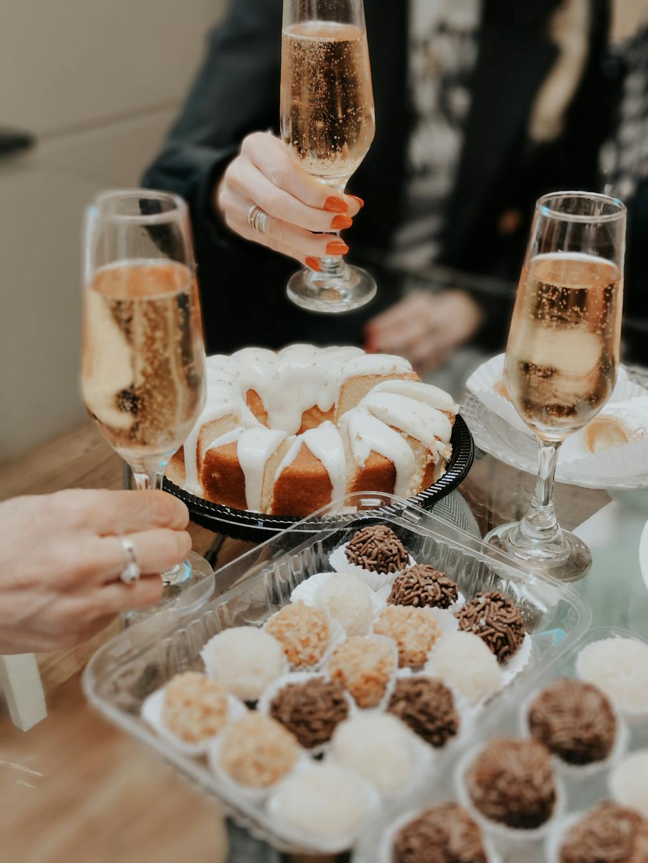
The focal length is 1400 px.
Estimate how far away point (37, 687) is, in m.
0.69
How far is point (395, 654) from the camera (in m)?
0.62
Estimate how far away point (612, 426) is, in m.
0.78
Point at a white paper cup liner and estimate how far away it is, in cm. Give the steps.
Position in the image: (319, 838)
Edges: (277, 828), (378, 808)
Size in the image = sqrt((378 - 277)^2 + (828 - 808)^2) = 103 px
Real size: about 3.9 cm
Depth = focal length * real size / size in the image = 1400 * 3.9 / 103 = 53.0 cm
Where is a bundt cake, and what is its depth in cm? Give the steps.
Position in the image: (312, 430)
Edges: (185, 443), (455, 414)
Size in the image = sqrt((455 - 185)^2 + (443 - 414)^2) = 272 px
Real size: about 15.3 cm
Depth = focal length * real size / size in the image = 1400 * 15.3 / 272 = 78.8 cm
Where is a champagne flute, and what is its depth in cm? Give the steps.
Position in the image: (144, 337)
Edges: (129, 192), (168, 600)
Size in the image = sqrt((168 - 129)^2 + (600 - 192)^2) = 410 px
Real size: about 17.5 cm
Depth = focal length * real size / size in the image = 1400 * 17.5 / 410 = 59.8 cm
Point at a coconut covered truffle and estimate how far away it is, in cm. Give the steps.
Position in the image: (323, 801)
Edges: (275, 797), (368, 803)
Size in the image = sqrt((368 - 275)^2 + (803 - 797)^2) = 93 px
Real size: about 3.6 cm
Depth = focal length * real size / size in the image = 1400 * 3.6 / 93 = 54.2 cm
